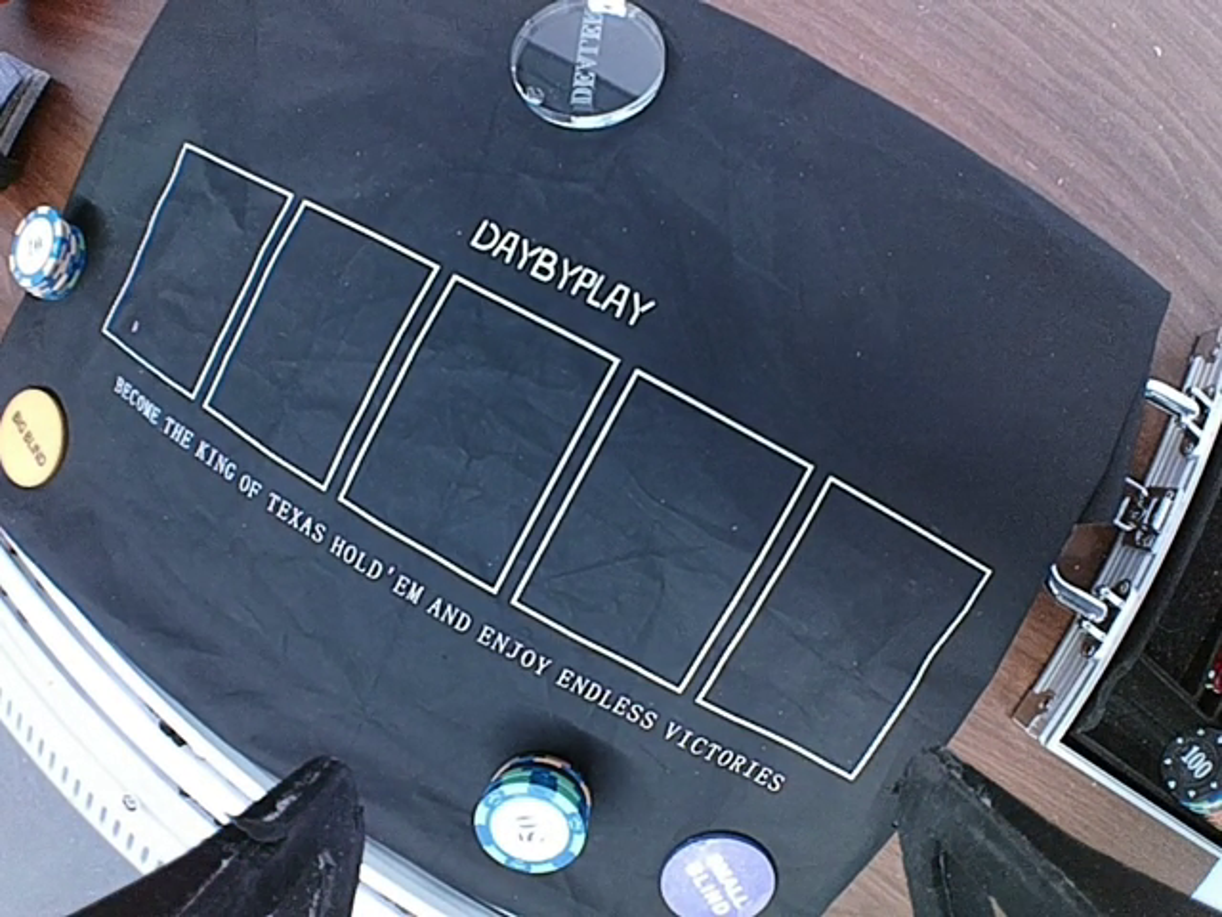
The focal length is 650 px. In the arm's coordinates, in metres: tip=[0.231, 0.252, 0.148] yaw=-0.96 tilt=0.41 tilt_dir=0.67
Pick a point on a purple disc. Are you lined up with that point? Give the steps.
Purple disc: at (718, 874)
Where the gripper would land: (637, 607)
Error right in the picture: about 0.031 m
Error up in the picture: about -0.116 m
Picture right, in the arm's axes = (cos(yaw), sin(yaw)) = (cos(-0.96), sin(-0.96)) = (0.574, -0.819)
Picture up, in the arm's axes = (-sin(yaw), cos(yaw)) = (0.819, 0.574)
Move = error right * picture right + error up * picture up = 0.031 * (0.574, -0.819) + (-0.116) * (0.819, 0.574) = (-0.077, -0.092) m
New position = tip + move = (0.231, 0.252) + (-0.077, -0.092) = (0.154, 0.160) m
Distance to move = sqrt((-0.077)^2 + (-0.092)^2) = 0.120 m
Lined up (within 0.02 m)? 0.120 >= 0.02, so no
